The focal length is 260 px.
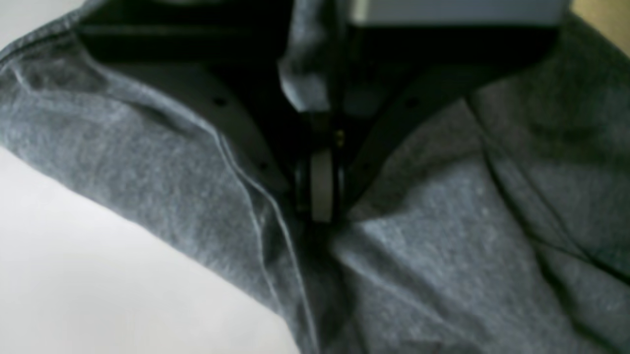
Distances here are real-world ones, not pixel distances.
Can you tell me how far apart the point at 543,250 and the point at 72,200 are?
201 mm

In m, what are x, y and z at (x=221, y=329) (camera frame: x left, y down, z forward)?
(0.039, 0.064, 0.112)

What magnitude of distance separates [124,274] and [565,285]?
0.594 feet

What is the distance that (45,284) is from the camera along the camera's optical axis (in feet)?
0.390

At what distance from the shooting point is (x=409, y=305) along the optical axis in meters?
0.106

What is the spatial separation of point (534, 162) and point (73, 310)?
20.8 cm

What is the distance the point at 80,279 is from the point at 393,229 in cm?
13.9

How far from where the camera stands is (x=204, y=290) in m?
0.114

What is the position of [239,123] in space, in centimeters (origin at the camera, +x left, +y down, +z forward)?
(1.8, -1.3, 6.5)

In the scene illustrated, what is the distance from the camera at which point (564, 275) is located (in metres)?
0.104

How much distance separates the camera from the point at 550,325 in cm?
9.7

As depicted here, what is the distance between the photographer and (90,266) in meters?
0.118

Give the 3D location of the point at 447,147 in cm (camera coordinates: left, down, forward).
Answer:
(-5.6, -1.3, 11.4)

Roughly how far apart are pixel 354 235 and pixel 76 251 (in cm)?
12.4

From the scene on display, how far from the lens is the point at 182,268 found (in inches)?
4.55

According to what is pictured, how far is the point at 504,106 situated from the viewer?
111 mm

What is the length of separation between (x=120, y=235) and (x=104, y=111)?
0.187ft

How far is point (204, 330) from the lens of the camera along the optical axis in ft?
0.370
